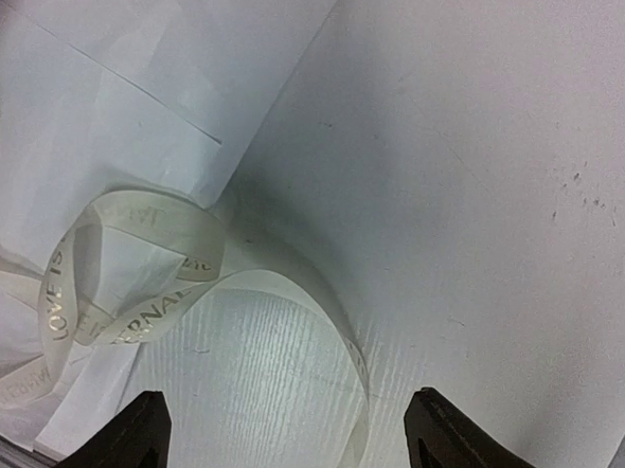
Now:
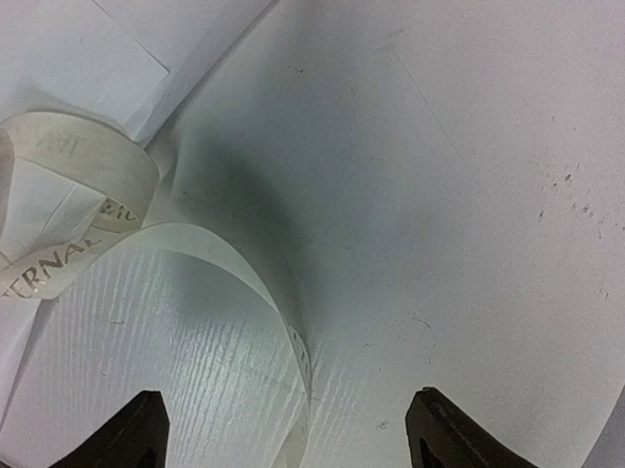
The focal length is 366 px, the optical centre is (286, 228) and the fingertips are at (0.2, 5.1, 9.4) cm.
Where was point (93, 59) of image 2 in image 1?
[155, 141]
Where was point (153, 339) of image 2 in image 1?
[234, 361]
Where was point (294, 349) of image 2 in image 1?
[351, 356]
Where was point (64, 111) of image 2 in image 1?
[138, 187]
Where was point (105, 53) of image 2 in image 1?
[164, 134]
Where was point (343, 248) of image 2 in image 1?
[382, 269]
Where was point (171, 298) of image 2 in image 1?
[246, 326]
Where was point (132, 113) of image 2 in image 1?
[196, 182]
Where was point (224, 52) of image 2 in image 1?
[263, 120]
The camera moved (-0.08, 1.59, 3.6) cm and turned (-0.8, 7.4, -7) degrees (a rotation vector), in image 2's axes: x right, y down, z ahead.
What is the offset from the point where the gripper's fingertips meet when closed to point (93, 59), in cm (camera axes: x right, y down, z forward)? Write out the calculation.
Match in image 1: (155, 141)
Lens distortion: too large to triangulate
Estimated depth ≈ 11.5 cm
Right of the camera ≈ -7.3 cm
Down from the camera ≈ -6.4 cm
From the fingertips = (right, down, depth) - fingertips = (-7.3, -6.4, 11.5) - (0.2, 5.1, 9.4) = (-7.5, -11.5, 2.1) cm
Between the fingers? no
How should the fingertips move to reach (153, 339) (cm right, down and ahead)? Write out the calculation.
Match in image 1: (234, 361)
Lens distortion: too large to triangulate
Estimated depth ≈ 16.7 cm
Right of the camera ≈ -6.6 cm
Down from the camera ≈ 5.5 cm
From the fingertips = (right, down, depth) - fingertips = (-6.6, 5.5, 16.7) - (0.2, 5.1, 9.4) = (-6.8, 0.4, 7.3) cm
Between the fingers? no
